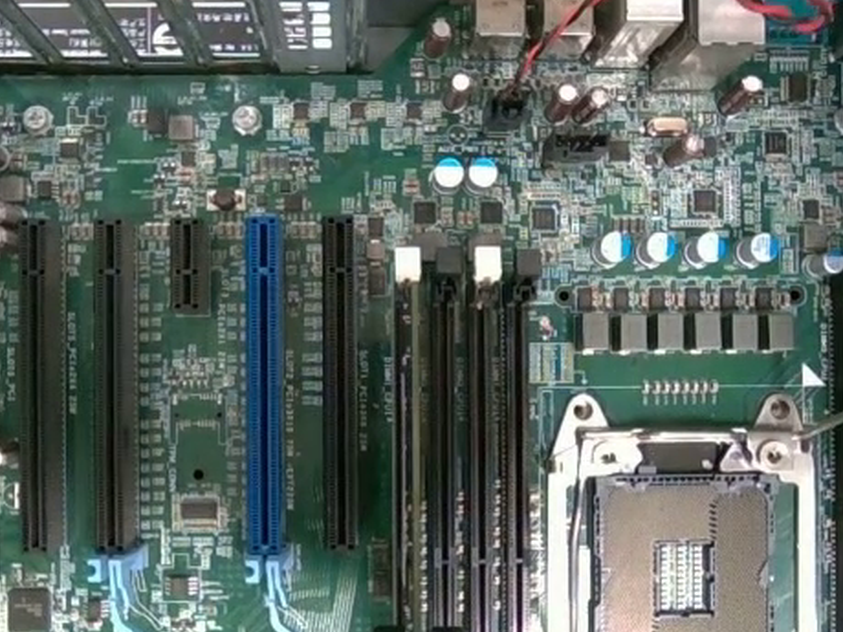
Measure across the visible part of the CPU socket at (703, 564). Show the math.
Real size ~ 7.8 cm
Opposite edges: (547, 564), (818, 564)
Apparent size = 818 - 547 = 271 px
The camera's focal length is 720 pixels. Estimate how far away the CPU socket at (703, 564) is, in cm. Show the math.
Depth = focal length * real size / apparent size = 720 * 7.8 / 271 = 20.7 cm
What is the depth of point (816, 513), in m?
0.203
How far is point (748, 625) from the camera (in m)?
0.202
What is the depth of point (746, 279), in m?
0.204
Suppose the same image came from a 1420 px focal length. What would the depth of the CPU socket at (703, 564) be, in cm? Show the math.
Depth = focal length * real size / apparent size = 1420 * 7.8 / 271 = 40.9 cm
